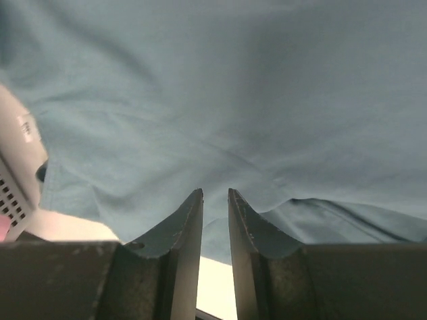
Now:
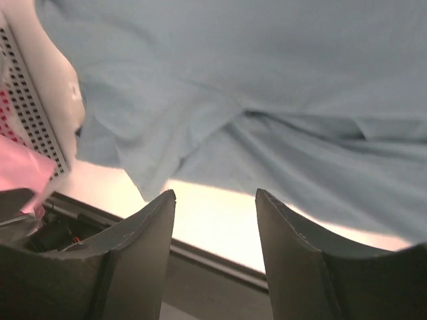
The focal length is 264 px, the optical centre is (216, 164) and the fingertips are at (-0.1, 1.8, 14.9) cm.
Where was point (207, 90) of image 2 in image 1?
[234, 160]
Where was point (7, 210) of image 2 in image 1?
out of view
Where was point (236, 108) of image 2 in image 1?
[279, 192]
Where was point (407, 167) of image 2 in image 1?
out of view
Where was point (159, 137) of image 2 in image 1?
[159, 204]
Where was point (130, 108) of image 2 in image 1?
[115, 161]
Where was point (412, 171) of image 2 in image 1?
out of view
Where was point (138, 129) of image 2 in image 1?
[127, 186]
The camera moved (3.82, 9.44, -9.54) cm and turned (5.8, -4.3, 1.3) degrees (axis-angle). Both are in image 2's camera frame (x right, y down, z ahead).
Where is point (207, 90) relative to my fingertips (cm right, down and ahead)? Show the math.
Same point in image 1: (234, 160)
Lens distortion: small
With the camera's turn undone = (234, 160) rotated by (-5.8, 4.3, -1.3) degrees = (254, 186)
Parallax in y = 186 - 90 = 96 px
Pixels from centre = 186 - 164 = 22 px
Depth = (focal length * move down - pixels from centre * move ahead) / parallax = (264 * 9.44 - 22 * (-9.54)) / 96 = (2492.16 - (-209.88)) / 96 = 2702.04 / 96 = 28.1 cm
Right of the camera ~ -1.1 cm
Down from the camera ~ -8.0 cm
From the fingertips = (right, down, depth) - fingertips = (-1.1, -8.0, 28.1) - (-0.1, 1.8, 14.9) = (-1.0, -9.8, 13.2) cm
Would closing now pinch that exact spot? no
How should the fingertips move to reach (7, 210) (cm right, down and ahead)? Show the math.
Same point in image 1: out of view, so can't triangulate
Depth ~ 23.9 cm
Right of the camera ~ -19.2 cm
Down from the camera ~ 4.2 cm
From the fingertips = (right, down, depth) - fingertips = (-19.2, 4.2, 23.9) - (-0.1, 1.8, 14.9) = (-19.1, 2.4, 9.0) cm
Would closing now pinch that exact spot? no
